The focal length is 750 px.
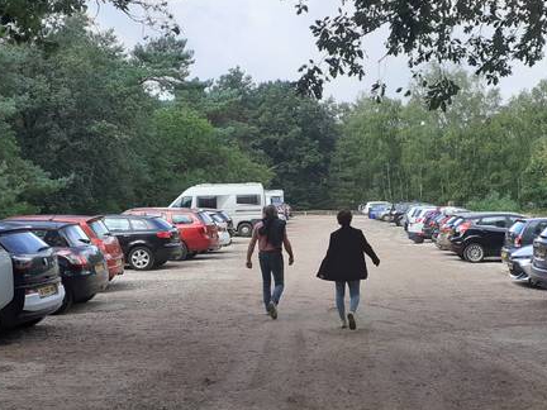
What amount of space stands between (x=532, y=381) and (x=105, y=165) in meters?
33.0

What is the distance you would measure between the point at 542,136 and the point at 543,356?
63599mm

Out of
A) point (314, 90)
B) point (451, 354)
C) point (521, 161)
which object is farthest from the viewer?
point (521, 161)

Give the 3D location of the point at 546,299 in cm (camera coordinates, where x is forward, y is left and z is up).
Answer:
(1400, -522, -180)

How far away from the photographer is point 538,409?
6131mm

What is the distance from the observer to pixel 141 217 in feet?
67.9

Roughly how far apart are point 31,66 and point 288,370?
30.8m

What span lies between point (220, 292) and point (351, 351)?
21.6 feet

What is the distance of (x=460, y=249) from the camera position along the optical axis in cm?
2285

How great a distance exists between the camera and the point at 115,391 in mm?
7084

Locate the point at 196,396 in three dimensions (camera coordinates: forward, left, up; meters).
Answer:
(6.81, 0.69, -1.74)

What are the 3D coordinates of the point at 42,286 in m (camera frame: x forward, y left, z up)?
(10.11, 3.03, -1.08)

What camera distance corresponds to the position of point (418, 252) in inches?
1087

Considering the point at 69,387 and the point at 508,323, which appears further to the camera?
the point at 508,323

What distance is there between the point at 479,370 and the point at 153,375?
3369 millimetres

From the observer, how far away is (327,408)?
20.5ft

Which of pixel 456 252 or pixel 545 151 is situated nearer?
pixel 456 252

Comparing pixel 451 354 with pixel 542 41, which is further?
pixel 542 41

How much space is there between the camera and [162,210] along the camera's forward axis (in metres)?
25.2

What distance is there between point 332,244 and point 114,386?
416 cm

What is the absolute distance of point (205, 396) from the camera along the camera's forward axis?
6797 mm

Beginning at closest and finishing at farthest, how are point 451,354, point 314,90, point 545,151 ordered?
point 451,354 < point 314,90 < point 545,151

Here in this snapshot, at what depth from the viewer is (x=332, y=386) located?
7.00m
